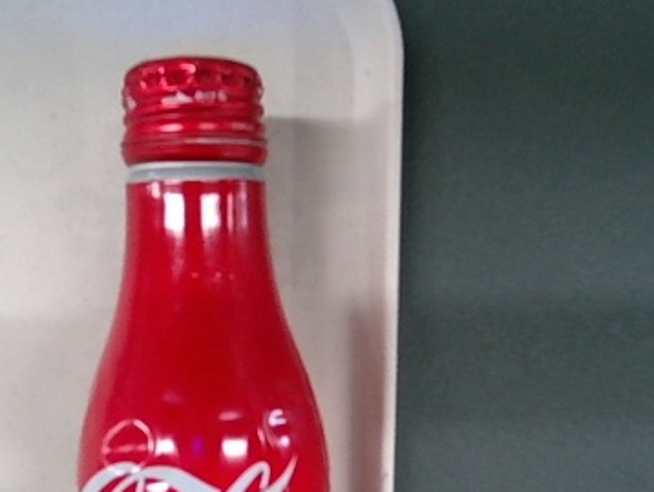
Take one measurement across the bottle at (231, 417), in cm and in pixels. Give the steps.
Physical size ≈ 4.3 cm
Edges: (86, 417), (318, 417)
Size in pixels = 318 - 86 = 232 px
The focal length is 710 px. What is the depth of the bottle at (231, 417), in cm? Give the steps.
Depth = focal length * physical size / size in pixels = 710 * 4.3 / 232 = 13.2 cm
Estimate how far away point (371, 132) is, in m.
0.17
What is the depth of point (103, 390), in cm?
13.1
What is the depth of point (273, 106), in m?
0.17
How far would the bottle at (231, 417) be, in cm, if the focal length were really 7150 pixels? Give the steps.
Depth = focal length * physical size / size in pixels = 7150 * 4.3 / 232 = 132.5 cm
